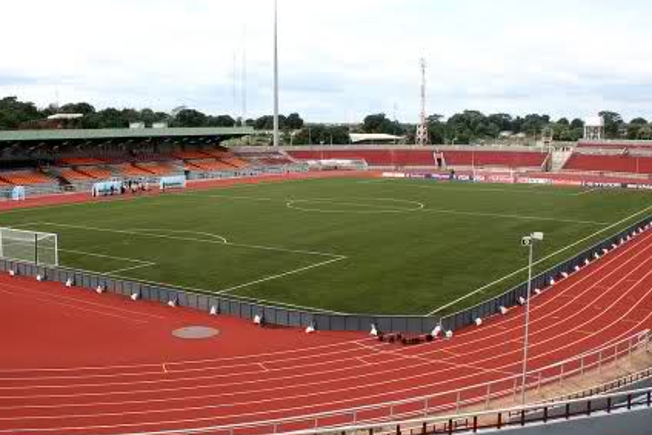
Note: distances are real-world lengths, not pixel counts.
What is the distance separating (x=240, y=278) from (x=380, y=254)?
35.0ft

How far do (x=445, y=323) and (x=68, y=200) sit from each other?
55.8 meters

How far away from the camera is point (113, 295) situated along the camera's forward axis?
35.5 meters

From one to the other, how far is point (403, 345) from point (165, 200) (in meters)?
51.5

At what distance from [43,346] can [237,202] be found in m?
47.5

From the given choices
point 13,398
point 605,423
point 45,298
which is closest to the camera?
point 605,423

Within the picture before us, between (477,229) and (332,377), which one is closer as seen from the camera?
(332,377)

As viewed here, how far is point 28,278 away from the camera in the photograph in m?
39.3

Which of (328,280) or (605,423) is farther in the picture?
(328,280)

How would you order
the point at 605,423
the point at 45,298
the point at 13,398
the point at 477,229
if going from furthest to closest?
the point at 477,229
the point at 45,298
the point at 13,398
the point at 605,423

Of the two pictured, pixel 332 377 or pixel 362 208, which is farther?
pixel 362 208

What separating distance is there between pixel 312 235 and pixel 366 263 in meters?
10.7

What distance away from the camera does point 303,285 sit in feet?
123

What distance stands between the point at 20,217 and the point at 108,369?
40.8m

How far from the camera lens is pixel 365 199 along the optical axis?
7822 cm

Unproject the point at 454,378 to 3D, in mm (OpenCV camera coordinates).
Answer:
(4305, 5442, 24801)

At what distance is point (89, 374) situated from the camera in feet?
80.1

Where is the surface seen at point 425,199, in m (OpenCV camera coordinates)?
(10.58, -1.97, 78.85)

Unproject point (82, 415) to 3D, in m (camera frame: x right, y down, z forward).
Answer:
(-7.22, 5.89, 21.09)

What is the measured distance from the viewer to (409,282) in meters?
38.3

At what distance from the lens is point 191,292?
1337 inches

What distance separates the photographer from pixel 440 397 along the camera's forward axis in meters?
23.1

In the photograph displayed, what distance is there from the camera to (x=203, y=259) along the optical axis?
44023mm
